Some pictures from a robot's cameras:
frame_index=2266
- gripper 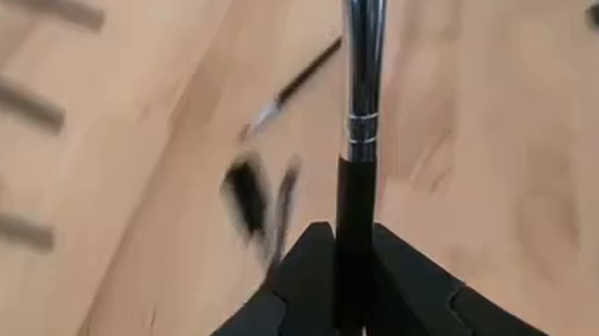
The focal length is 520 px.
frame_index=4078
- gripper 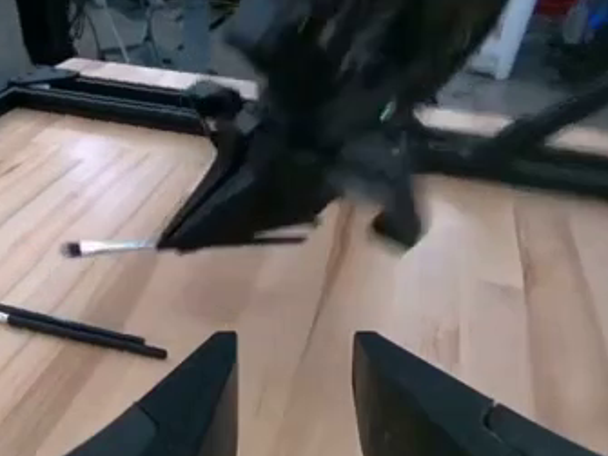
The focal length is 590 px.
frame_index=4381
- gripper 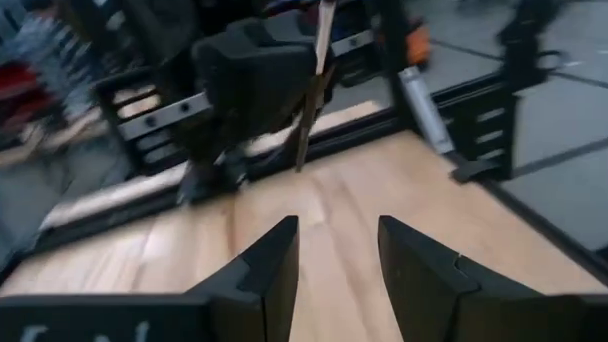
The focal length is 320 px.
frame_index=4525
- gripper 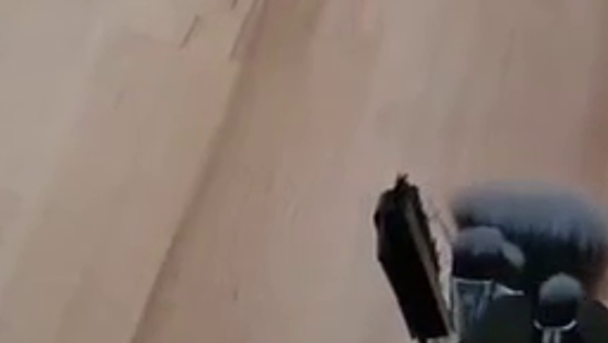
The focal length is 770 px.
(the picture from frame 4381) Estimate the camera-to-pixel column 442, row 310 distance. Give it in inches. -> 2.5 inches.
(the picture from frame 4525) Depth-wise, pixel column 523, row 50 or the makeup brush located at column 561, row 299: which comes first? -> The makeup brush located at column 561, row 299.
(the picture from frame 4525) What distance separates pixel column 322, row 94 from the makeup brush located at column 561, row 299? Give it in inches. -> 7.1 inches.
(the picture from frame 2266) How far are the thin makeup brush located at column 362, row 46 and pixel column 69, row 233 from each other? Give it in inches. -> 9.2 inches.
